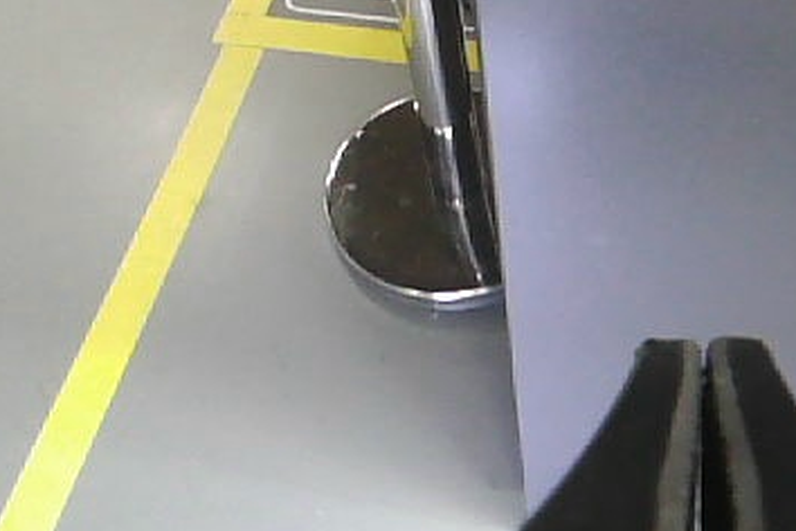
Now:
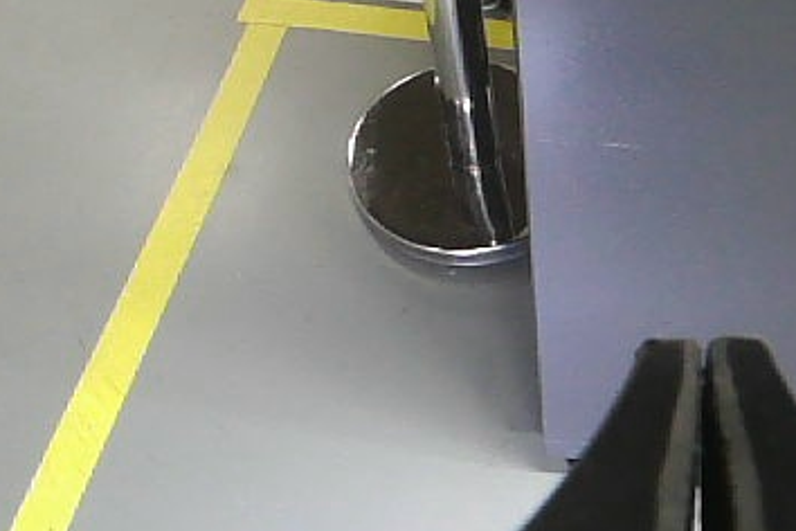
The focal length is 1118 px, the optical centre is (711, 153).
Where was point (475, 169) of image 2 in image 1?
[458, 205]
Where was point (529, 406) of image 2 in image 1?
[510, 459]
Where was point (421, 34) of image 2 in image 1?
[400, 56]
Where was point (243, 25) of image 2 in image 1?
[219, 46]
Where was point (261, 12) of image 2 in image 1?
[238, 32]
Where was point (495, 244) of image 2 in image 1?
[479, 286]
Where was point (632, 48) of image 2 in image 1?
[618, 144]
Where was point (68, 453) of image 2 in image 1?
[29, 509]
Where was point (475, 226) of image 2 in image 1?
[459, 267]
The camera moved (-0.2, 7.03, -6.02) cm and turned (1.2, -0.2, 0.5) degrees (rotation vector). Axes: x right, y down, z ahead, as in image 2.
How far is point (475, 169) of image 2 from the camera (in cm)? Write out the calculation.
Same point in image 1: (458, 205)
Lens distortion: small
Corrected for the turn = (458, 205) rotated by (-1.2, 0.2, -0.5) degrees = (462, 231)
Shift in y = 231 - 169 = 62 px
Pixels from centre = 231 - 153 = 78 px
Depth = (focal length · move down - pixels from centre · move ahead) / shift = (1118 · 7.03 - 78 · (-6.02)) / 62 = (7859.54 - (-469.56)) / 62 = 8329.1 / 62 = 134.3 cm
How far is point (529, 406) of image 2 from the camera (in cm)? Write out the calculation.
Same point in image 1: (510, 459)
Lens distortion: small
Corrected for the turn = (510, 459) rotated by (-1.2, 0.2, -0.5) degrees = (516, 486)
Shift in y = 486 - 406 = 80 px
Pixels from centre = 486 - 153 = 333 px
Depth = (focal length · move down - pixels from centre · move ahead) / shift = (1118 · 7.03 - 333 · (-6.02)) / 80 = (7859.54 - (-2004.66)) / 80 = 9864.2 / 80 = 123.3 cm
